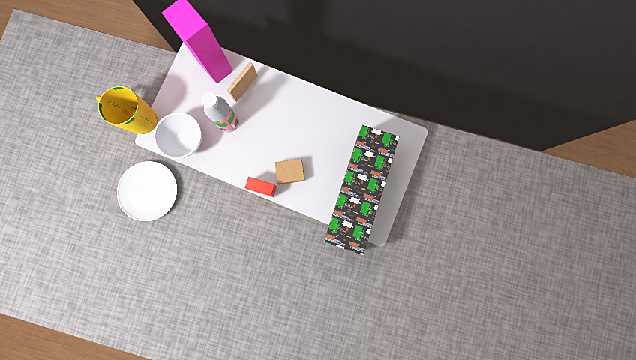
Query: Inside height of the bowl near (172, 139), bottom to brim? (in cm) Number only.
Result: 5.1
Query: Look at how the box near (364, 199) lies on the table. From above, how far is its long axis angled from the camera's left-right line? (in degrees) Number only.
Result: 72
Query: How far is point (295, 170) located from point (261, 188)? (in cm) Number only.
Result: 8.7
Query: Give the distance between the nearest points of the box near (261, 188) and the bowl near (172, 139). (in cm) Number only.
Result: 13.1
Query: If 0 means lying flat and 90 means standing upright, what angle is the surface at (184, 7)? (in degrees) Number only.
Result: 0
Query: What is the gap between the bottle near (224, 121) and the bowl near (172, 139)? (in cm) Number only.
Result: 3.2
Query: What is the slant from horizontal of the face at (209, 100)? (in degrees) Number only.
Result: 0
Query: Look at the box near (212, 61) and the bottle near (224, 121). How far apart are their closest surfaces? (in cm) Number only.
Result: 7.6
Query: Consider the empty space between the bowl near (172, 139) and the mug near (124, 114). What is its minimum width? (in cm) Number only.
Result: 2.6
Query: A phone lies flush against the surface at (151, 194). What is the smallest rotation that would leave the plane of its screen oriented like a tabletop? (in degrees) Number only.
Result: 0
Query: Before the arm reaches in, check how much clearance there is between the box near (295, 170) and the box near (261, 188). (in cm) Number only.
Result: 0.6
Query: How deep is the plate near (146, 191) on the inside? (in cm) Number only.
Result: 1.2
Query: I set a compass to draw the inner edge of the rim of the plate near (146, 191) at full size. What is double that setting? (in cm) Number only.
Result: 13.4
